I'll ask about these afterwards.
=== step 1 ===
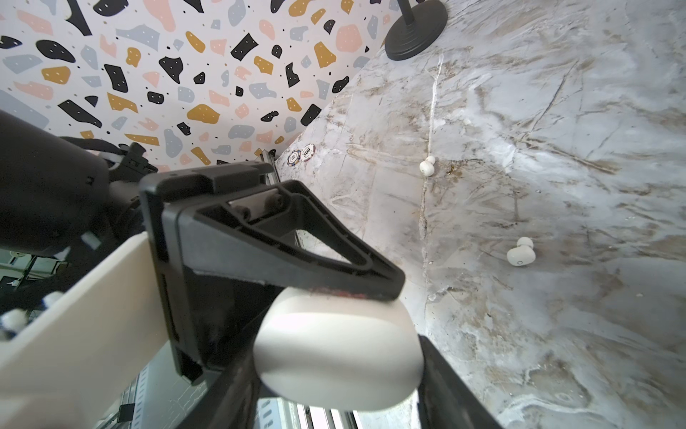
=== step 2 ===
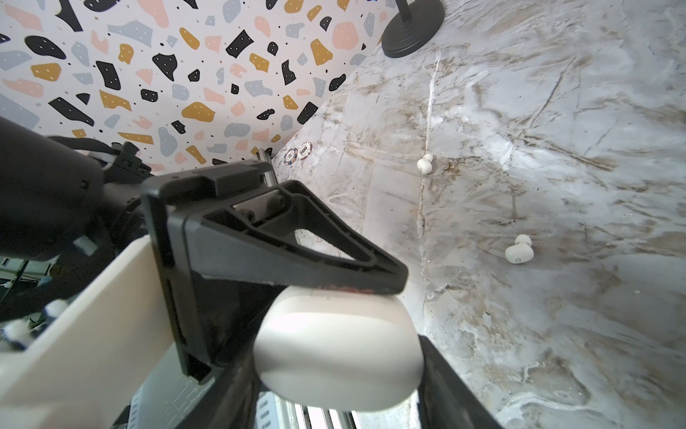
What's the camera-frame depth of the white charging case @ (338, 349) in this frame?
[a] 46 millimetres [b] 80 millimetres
b
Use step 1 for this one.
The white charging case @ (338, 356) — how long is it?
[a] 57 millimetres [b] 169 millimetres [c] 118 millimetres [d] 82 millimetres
a
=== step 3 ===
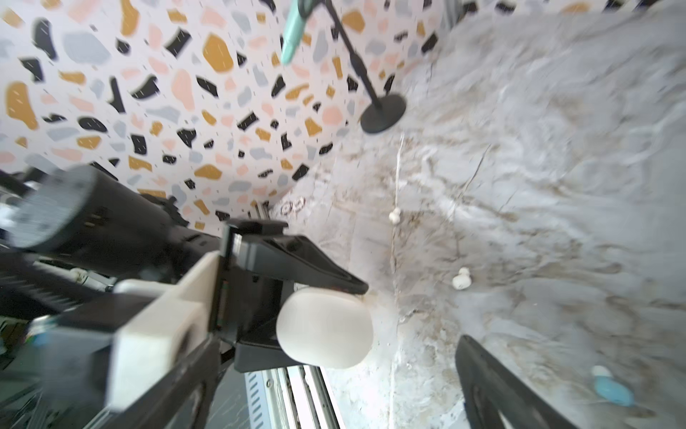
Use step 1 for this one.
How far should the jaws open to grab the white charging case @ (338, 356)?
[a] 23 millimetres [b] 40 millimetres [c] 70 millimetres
b
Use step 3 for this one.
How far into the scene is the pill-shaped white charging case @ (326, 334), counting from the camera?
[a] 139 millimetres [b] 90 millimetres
a
